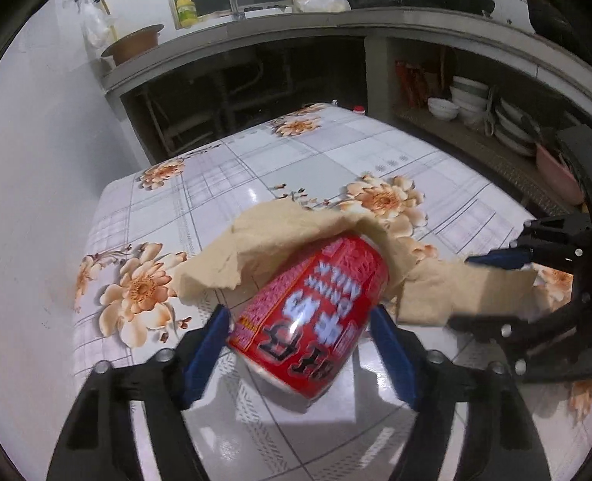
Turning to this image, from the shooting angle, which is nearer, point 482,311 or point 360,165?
point 482,311

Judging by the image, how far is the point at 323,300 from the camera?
10.4cm

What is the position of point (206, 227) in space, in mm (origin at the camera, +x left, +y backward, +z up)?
(100, -250, 15)

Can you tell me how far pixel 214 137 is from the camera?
1171 millimetres

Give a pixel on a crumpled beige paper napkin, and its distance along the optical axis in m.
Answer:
(281,237), 0.116 m

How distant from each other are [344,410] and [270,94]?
4.219 ft

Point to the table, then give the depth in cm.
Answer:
(258, 176), 30.7 cm

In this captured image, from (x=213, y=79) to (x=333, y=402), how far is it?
4.202 ft

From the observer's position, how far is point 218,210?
0.27m

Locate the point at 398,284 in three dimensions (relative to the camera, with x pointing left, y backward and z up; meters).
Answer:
(-0.071, -0.152, -0.030)

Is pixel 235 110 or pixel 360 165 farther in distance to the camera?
pixel 235 110

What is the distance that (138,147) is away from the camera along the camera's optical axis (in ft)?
2.36

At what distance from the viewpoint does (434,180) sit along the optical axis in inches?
9.89

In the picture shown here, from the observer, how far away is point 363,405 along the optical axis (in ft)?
0.38

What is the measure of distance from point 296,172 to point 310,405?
0.854 ft

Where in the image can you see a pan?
(135,45)

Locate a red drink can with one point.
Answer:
(312, 318)

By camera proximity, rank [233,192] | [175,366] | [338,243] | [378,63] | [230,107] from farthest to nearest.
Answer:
[230,107]
[378,63]
[233,192]
[338,243]
[175,366]

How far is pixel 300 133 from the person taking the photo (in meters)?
0.39

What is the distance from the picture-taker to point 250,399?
5.07 inches

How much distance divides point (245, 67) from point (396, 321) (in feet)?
4.03
